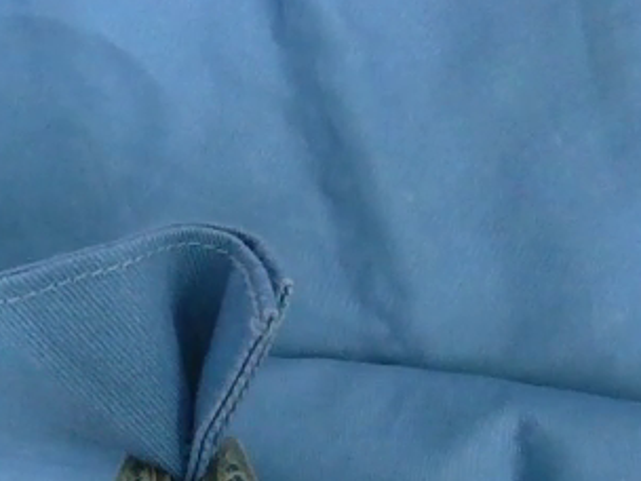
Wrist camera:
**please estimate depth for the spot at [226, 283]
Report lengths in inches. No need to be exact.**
5 in

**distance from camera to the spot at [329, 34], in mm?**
271 mm

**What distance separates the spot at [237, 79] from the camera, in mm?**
274 mm

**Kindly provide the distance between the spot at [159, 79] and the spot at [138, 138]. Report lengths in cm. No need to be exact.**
2 cm

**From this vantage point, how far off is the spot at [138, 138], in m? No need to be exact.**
0.28 m

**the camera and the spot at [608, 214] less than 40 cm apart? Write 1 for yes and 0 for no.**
1

